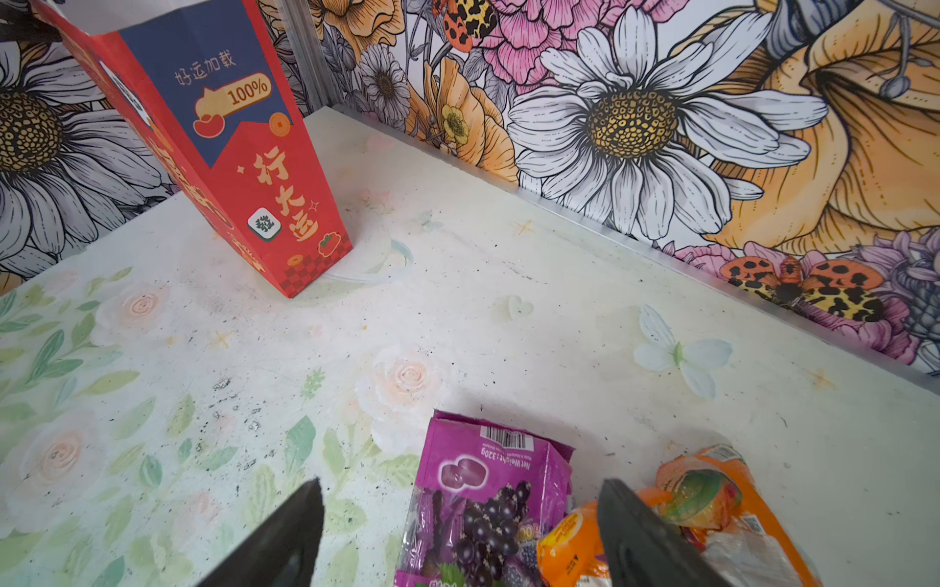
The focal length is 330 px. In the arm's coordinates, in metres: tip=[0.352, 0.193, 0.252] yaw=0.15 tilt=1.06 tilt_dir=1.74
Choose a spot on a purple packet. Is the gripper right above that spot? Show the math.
Purple packet: pixel (491, 494)
Going straight down, the gripper lands at: (466, 527)
Error right in the image ≈ 0.019 m
Error up in the image ≈ 0.020 m
Image right, in the arm's axes = (cos(yaw), sin(yaw)) = (cos(0.15), sin(0.15)) = (0.989, 0.149)
Image up, in the arm's axes = (-sin(yaw), cos(yaw)) = (-0.149, 0.989)
Move = error right × image right + error up × image up = 0.019 × (0.989, 0.149) + 0.020 × (-0.149, 0.989) = (0.016, 0.023) m
Goal = tip + move = (0.352, 0.193) + (0.016, 0.023) = (0.368, 0.216) m
Length of the move = √(0.016² + 0.023²) = 0.028 m
Lined up (within 0.02 m)? 0.028 ≥ 0.02, so no
